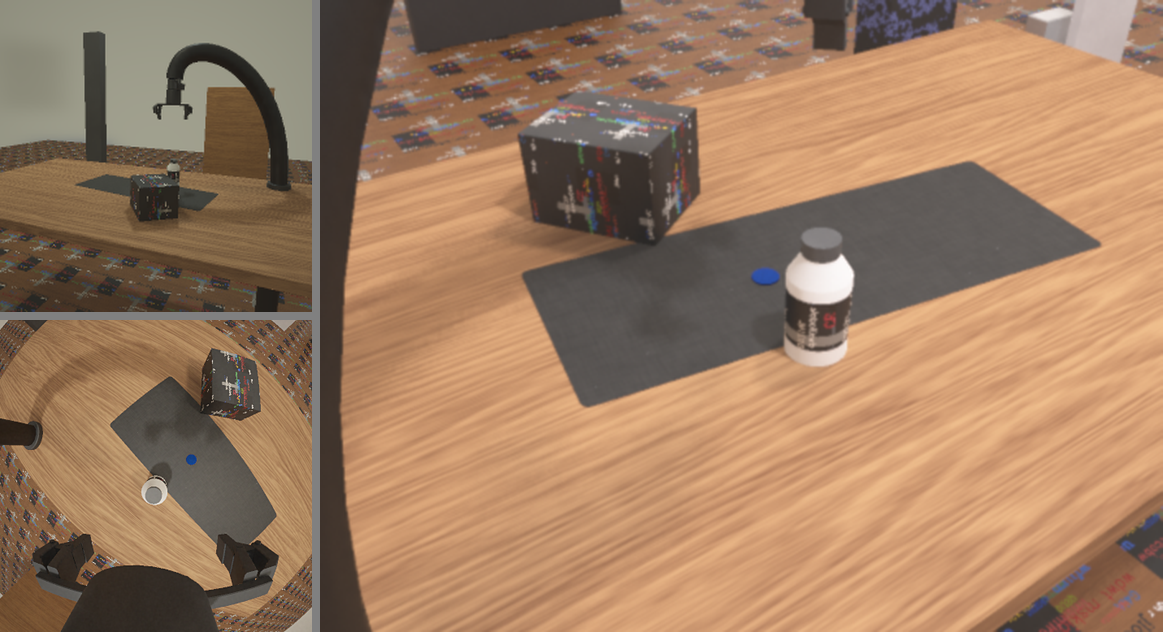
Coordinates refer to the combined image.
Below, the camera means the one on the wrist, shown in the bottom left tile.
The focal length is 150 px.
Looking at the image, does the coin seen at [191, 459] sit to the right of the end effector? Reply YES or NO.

YES.

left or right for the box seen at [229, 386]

Right.

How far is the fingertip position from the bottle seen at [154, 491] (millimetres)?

~158 millimetres.

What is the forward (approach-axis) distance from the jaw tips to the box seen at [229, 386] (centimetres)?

~16.1 centimetres.

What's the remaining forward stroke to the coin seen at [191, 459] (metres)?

~0.258 metres.

